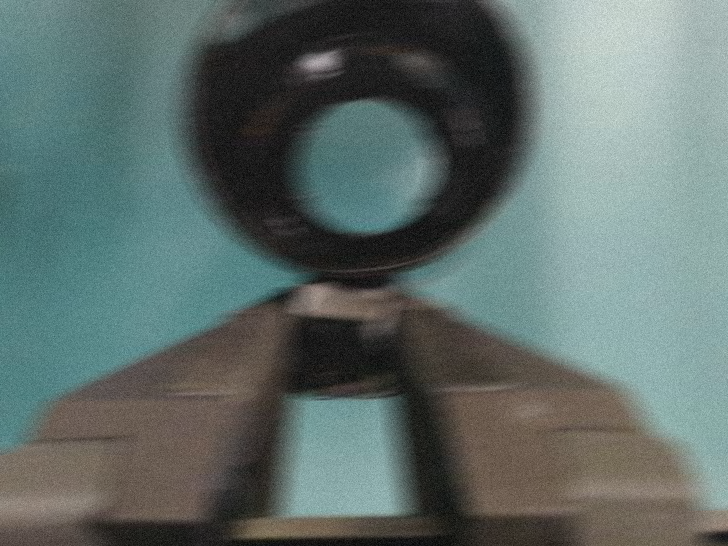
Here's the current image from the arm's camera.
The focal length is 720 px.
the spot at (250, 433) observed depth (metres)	0.098
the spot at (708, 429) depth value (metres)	0.221
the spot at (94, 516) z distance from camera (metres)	0.070
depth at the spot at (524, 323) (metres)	0.226
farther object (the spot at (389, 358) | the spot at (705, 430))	spot at (705, 430)
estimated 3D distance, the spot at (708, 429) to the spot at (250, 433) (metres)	0.176
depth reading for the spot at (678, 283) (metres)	0.228
